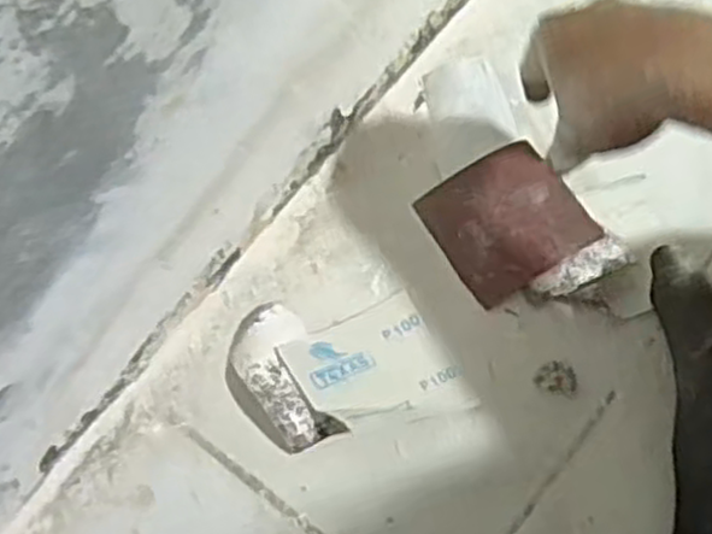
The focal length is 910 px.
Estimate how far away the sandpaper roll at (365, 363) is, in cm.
58.9
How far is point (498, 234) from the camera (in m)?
0.619
